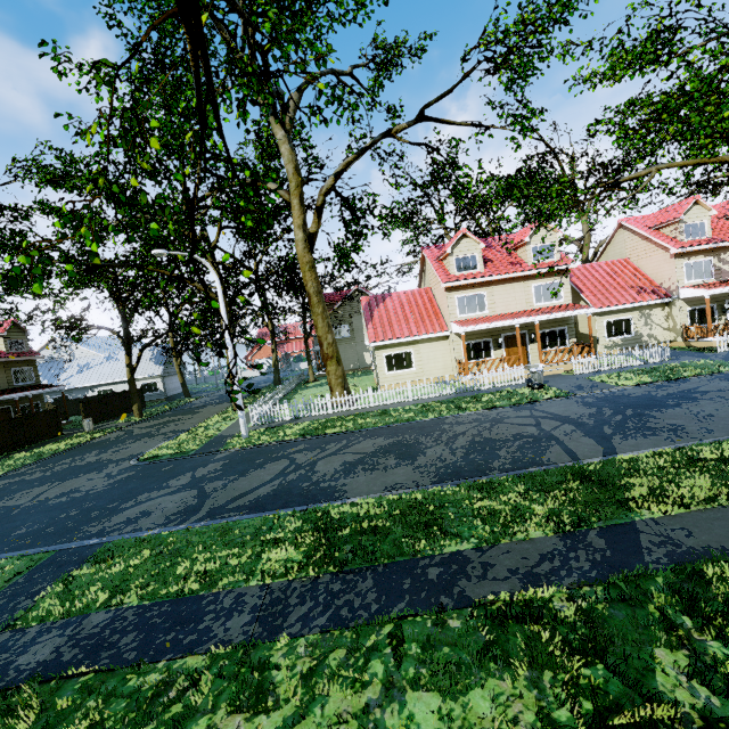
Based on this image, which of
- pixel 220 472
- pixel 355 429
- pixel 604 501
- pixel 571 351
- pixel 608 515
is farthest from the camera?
pixel 571 351

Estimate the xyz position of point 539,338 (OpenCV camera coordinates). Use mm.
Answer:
(10426, -1528, 21734)

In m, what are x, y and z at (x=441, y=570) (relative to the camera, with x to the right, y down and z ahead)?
(1.21, 3.24, 5.75)

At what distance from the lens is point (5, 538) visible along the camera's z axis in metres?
9.88

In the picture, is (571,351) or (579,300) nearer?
(571,351)

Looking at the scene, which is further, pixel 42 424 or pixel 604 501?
pixel 42 424

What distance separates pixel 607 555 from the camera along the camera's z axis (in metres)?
5.51

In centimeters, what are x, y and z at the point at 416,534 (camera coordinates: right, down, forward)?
(97, 319, 682)

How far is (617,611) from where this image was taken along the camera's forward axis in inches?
176

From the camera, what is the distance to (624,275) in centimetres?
2600

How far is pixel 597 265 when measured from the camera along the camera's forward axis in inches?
1063

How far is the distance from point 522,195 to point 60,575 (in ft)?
55.0

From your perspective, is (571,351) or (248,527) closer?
(248,527)

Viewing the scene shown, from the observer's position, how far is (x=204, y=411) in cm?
2908

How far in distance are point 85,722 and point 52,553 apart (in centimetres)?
644

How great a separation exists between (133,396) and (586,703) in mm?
34751

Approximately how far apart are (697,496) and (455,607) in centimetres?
533

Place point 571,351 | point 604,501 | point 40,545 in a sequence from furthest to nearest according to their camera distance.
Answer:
point 571,351 → point 40,545 → point 604,501

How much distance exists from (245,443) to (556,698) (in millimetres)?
14422

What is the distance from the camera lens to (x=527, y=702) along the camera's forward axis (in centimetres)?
354

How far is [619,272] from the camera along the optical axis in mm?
26219

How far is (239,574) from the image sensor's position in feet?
21.0

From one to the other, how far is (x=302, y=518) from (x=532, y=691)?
5495 millimetres
